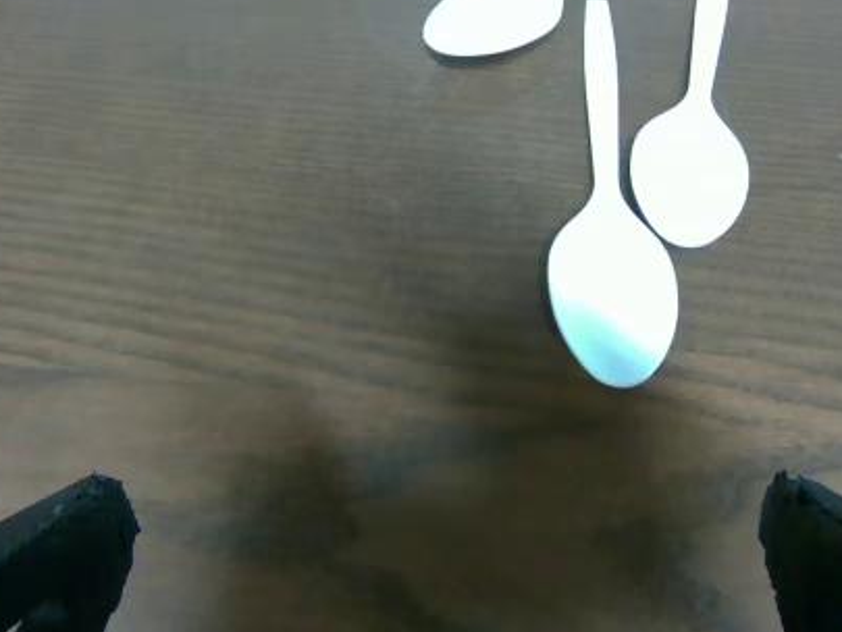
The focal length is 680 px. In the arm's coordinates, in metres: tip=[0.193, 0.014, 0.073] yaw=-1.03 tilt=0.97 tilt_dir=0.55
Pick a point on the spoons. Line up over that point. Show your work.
Spoons: pixel (614, 275)
Going straight down, the gripper lands at: (438, 578)
Offset right in the image ≈ 0.052 m
Offset up in the image ≈ 0.084 m
Image right, in the arm's axes = (cos(yaw), sin(yaw)) = (cos(-1.03), sin(-1.03)) = (0.515, -0.857)
Image up, in the arm's axes = (-sin(yaw), cos(yaw)) = (0.857, 0.515)
Move = offset right · image right + offset up · image up = 0.052 · (0.515, -0.857) + 0.084 · (0.857, 0.515) = (0.099, -0.001) m
Goal = tip + move = (0.193, 0.014) + (0.099, -0.001) = (0.292, 0.013) m
Distance to move = √(0.099² + (-0.001)²) = 0.099 m
Lined up before moving (within 0.02 m)? 0.099 ≥ 0.02, so no
